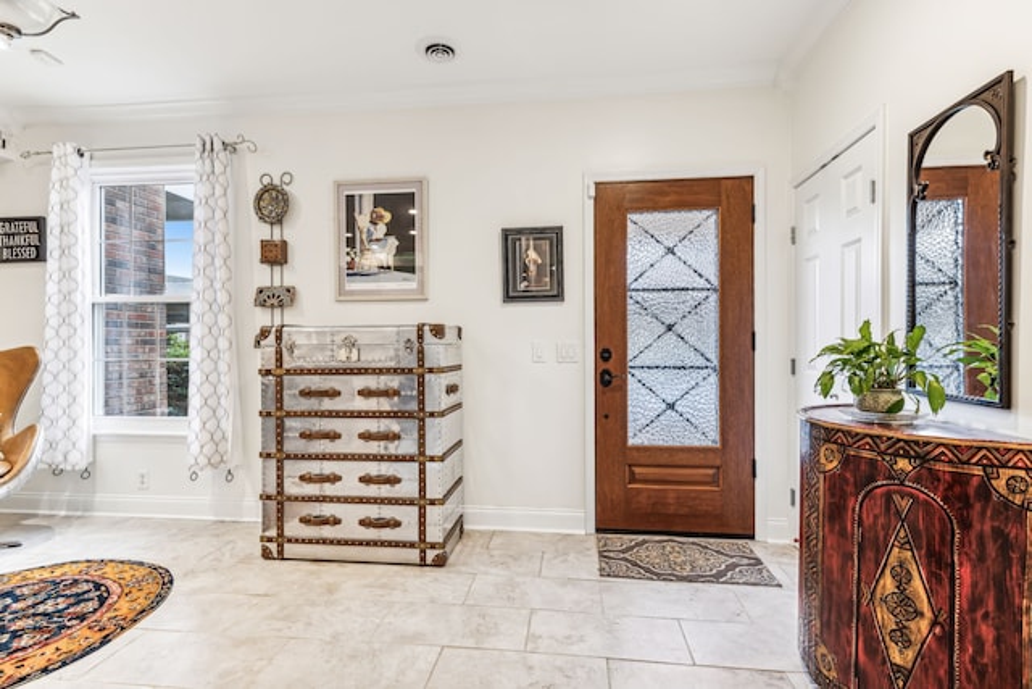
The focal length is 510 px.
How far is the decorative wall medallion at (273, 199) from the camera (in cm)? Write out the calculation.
Edge pixels: (271, 174), (271, 226)
Physical span ~ 32.2 cm
Apparent span = 226 - 174 = 52 px
Distance from the camera = focal length * physical span / apparent span = 510 * 32.2 / 52 = 315.8 cm
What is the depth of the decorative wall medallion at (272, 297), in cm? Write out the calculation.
Edge pixels: (253, 298), (295, 296)
Physical span ~ 26.5 cm
Apparent span = sqrt((295 - 253)**2 + (298 - 296)**2) = 42 px
Distance from the camera = focal length * physical span / apparent span = 510 * 26.5 / 42 = 321.8 cm
